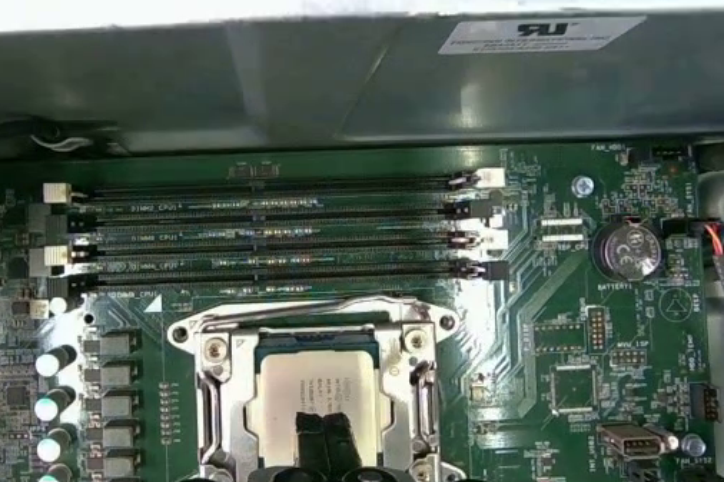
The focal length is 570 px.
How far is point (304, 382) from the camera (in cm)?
19.1
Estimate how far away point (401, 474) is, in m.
0.114
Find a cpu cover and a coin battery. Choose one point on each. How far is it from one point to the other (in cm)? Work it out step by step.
Cpu cover: pixel (215, 412), depth ≈ 19.3 cm
Coin battery: pixel (628, 251), depth ≈ 19.8 cm
Gap across the image ≈ 15.5 cm
Depth gap = 19.8 − 19.3 = 0.5 cm
Distance = √(gap across the image² + depth gap²) = √(15.5² + 0.5²) = 15.5 cm
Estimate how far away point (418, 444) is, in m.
0.194
